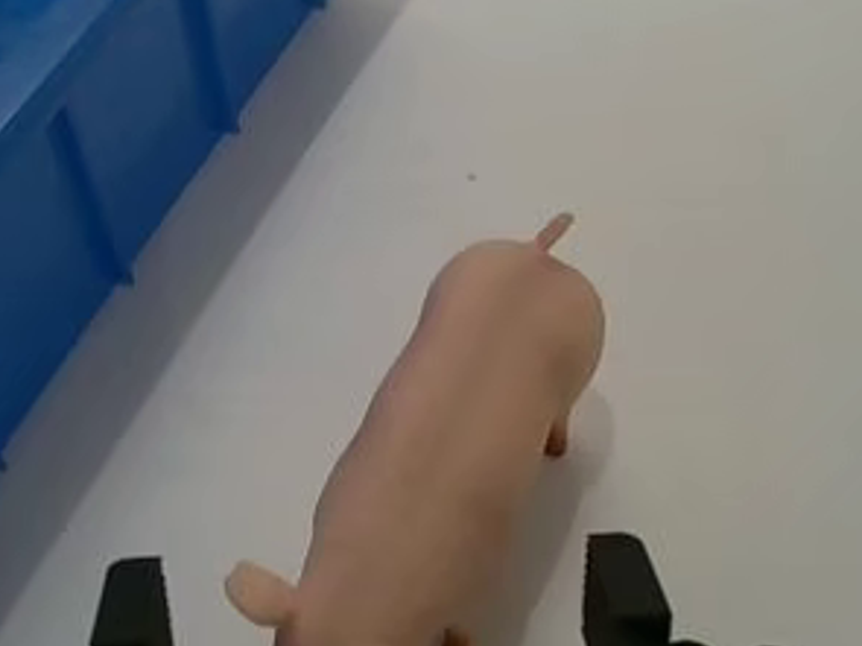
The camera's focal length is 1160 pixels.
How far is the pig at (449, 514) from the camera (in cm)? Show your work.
Physical size ≈ 2.9 cm
Edge pixels: (348, 445), (509, 556)
Size in the image = sqrt((509 - 348)^2 + (556 - 445)^2) = 196 px
Depth = focal length * physical size / size in the image = 1160 * 2.9 / 196 = 17.2 cm
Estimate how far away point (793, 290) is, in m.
0.24
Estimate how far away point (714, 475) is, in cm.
21.5
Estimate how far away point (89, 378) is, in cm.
23.3
